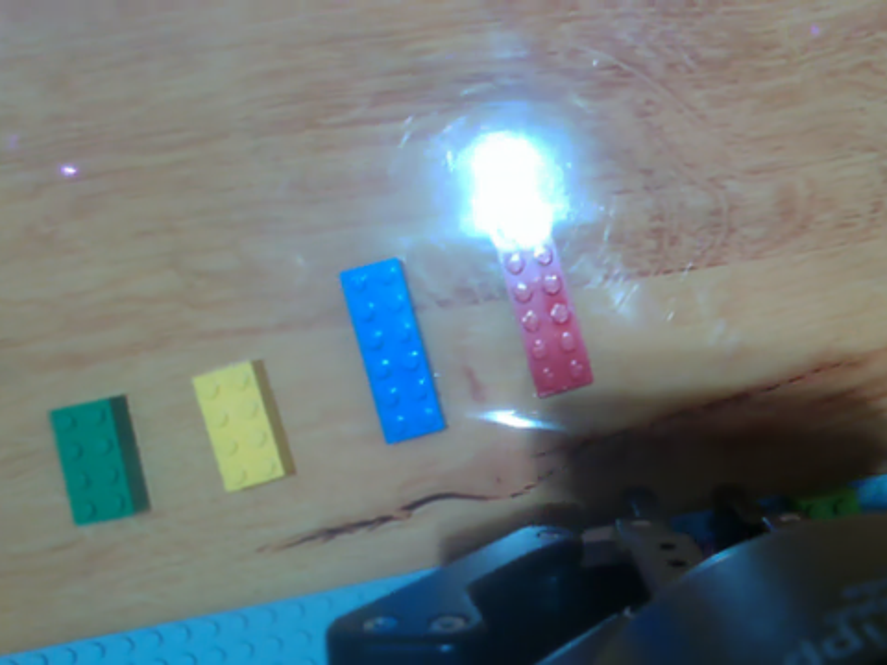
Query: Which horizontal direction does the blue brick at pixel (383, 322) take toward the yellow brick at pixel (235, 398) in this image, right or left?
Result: Left
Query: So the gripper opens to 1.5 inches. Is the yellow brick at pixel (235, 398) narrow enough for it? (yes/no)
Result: Yes
